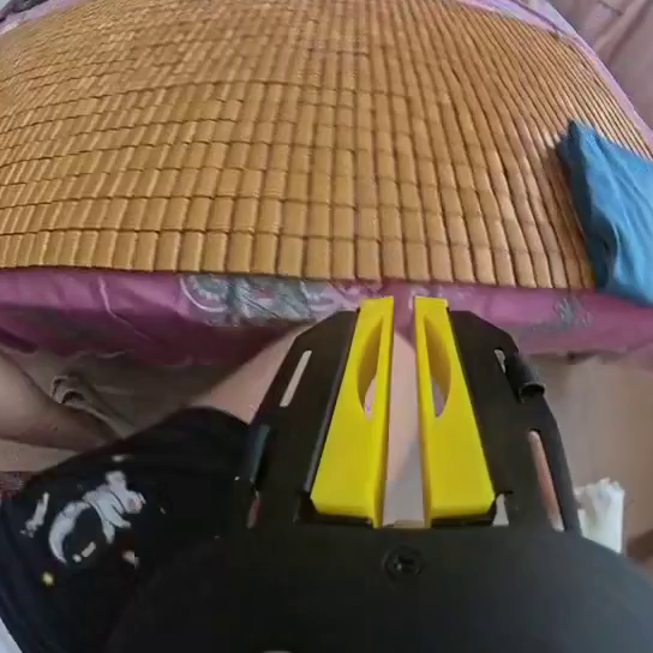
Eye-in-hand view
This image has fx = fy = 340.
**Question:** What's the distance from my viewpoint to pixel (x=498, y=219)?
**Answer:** The camera is separated from pixel (x=498, y=219) by 32.8 cm.

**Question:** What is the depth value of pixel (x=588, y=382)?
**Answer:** Relative to the camera, pixel (x=588, y=382) sits at a depth of 80.2 cm.

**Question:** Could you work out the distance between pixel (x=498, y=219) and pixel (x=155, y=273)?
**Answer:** The 3D distance between pixel (x=498, y=219) and pixel (x=155, y=273) comes to 36.2 cm.

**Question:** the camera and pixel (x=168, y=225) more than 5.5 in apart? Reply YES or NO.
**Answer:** YES

